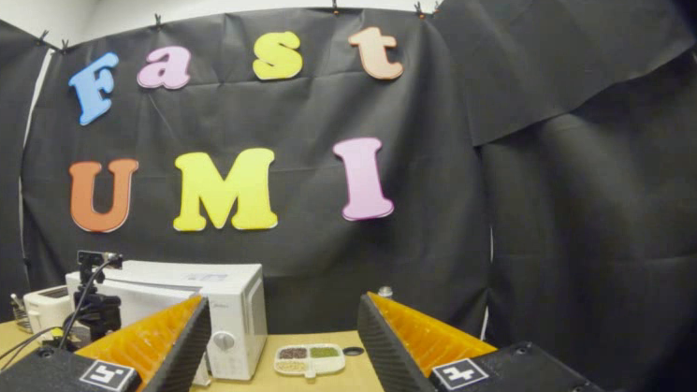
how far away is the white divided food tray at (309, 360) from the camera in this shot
Approximately 61.7 cm.
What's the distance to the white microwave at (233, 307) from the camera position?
Approximately 49.2 cm.
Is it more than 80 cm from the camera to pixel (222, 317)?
No.
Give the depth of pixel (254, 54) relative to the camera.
Approximately 102.1 cm.
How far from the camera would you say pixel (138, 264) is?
Approximately 68.3 cm.
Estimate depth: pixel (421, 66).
Approximately 110.5 cm.
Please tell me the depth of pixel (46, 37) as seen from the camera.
Approximately 68.6 cm.
